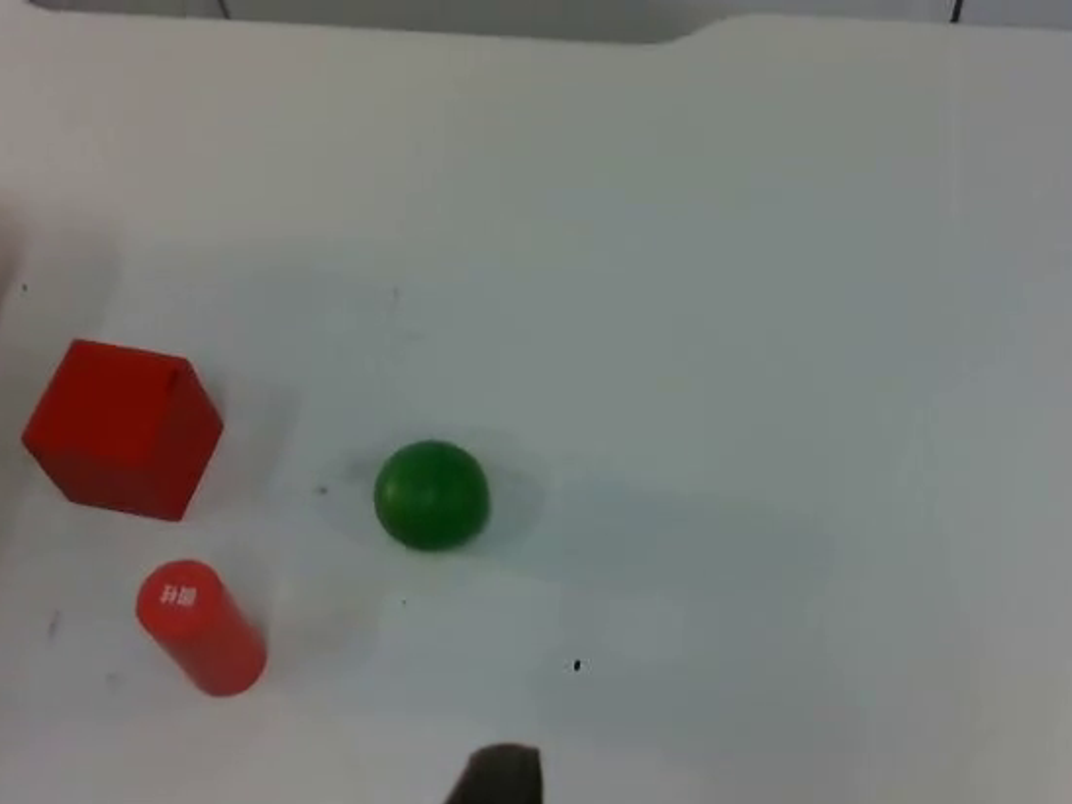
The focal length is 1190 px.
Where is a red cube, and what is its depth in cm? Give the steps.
Pixel: (122, 428)
Edge pixels: (33, 410), (213, 448)
Span in the image = √((213 − 33)² + (448 − 410)²) = 184 px
Physical span ≈ 6.9 cm
Depth = focal length × physical span / span in the image = 1190 × 6.9 / 184 = 44.6 cm
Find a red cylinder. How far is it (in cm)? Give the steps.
Pixel: (202, 626)
Edge pixels: (172, 656), (234, 599)
Span in the image = √((234 − 172)² + (656 − 599)²) = 84 px
Physical span ≈ 2.7 cm
Depth = focal length × physical span / span in the image = 1190 × 2.7 / 84 = 38.2 cm
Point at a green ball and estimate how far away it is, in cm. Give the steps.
Pixel: (432, 497)
Edge pixels: (373, 496), (488, 496)
Span in the image = 488 − 373 = 115 px
Physical span ≈ 4.4 cm
Depth = focal length × physical span / span in the image = 1190 × 4.4 / 115 = 45.5 cm
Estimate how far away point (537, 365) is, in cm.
52.2
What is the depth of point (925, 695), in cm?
44.1
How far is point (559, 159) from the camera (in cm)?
58.5
